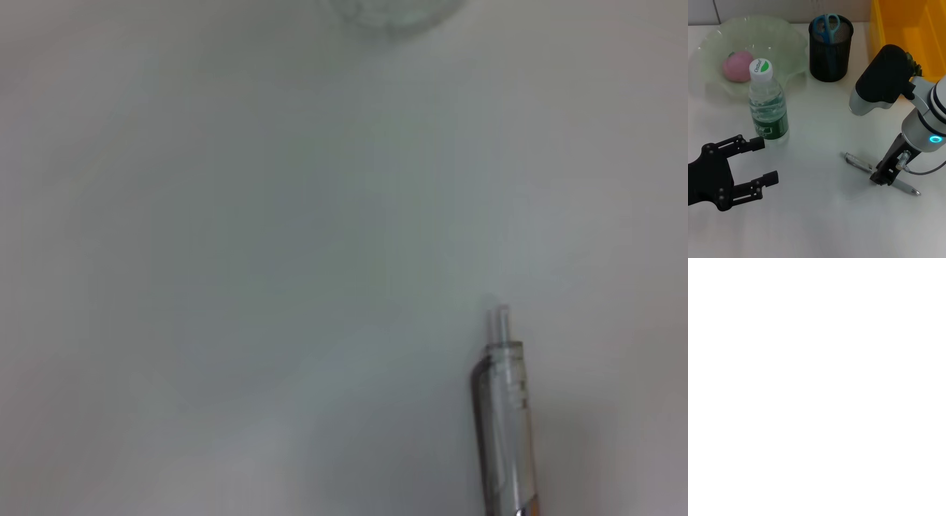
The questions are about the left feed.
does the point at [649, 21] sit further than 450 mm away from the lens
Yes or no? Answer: no
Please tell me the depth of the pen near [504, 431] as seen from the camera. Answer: 187 mm
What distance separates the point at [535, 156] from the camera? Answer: 209 mm
